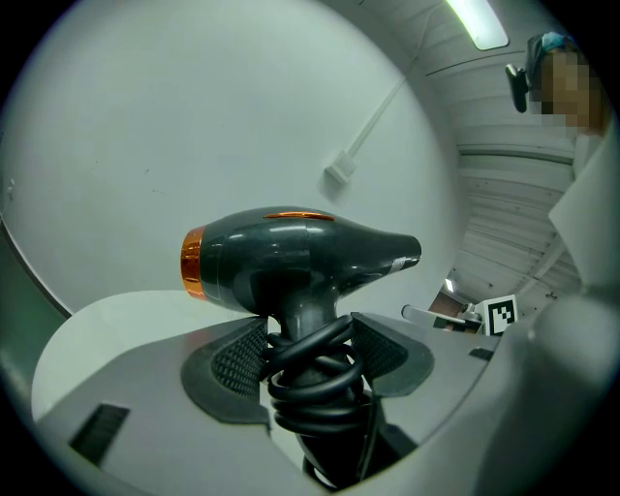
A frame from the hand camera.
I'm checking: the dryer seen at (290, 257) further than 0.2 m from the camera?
no
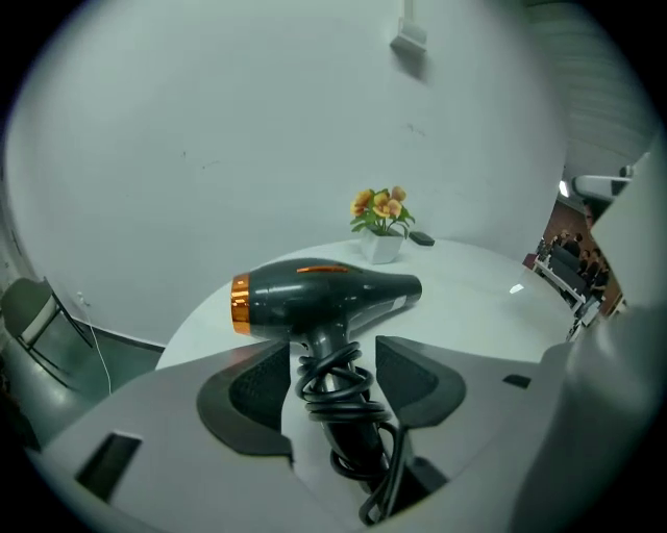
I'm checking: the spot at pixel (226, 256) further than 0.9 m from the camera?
no
